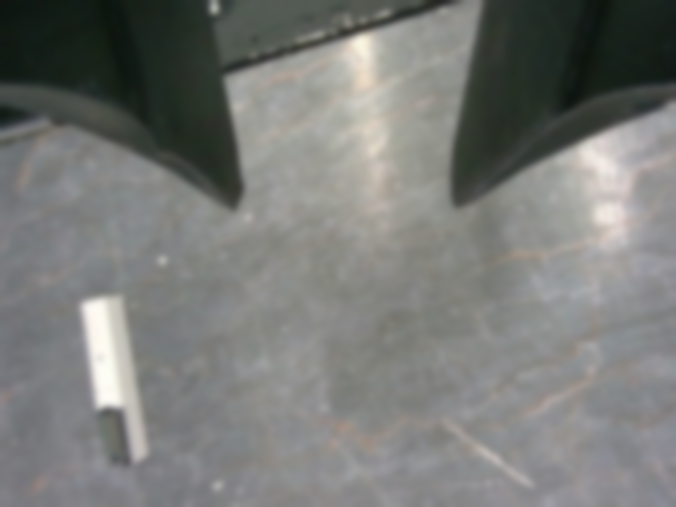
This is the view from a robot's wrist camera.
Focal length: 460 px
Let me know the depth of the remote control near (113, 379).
It's about 41.0 cm away.
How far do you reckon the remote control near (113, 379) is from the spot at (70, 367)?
Looks like 8.6 cm.
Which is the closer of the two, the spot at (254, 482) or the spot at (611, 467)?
Closer: the spot at (611, 467)
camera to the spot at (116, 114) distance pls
Looks like 7.7 cm.
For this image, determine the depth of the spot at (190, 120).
The spot at (190, 120) sits about 10.2 cm away.
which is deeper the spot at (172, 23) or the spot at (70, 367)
The spot at (70, 367) is further away.
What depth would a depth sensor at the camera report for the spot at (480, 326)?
Approximately 31.1 cm.
